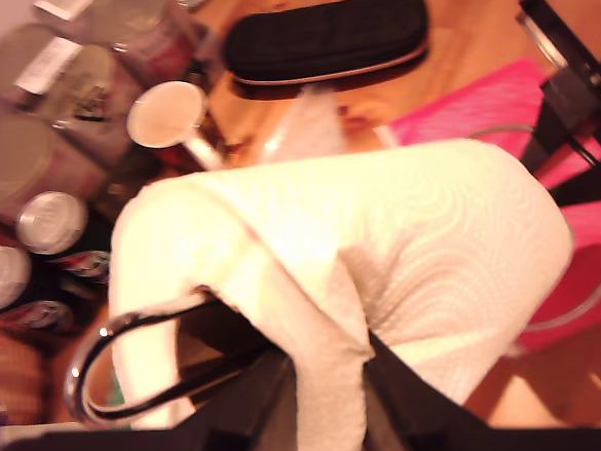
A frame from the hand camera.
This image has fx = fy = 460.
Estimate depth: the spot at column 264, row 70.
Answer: 52.6 cm
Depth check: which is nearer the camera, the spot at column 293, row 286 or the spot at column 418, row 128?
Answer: the spot at column 293, row 286
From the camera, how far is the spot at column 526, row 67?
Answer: 47.1 cm
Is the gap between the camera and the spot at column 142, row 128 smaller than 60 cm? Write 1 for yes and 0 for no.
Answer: 1
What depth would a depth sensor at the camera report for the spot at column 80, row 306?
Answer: 47.2 cm
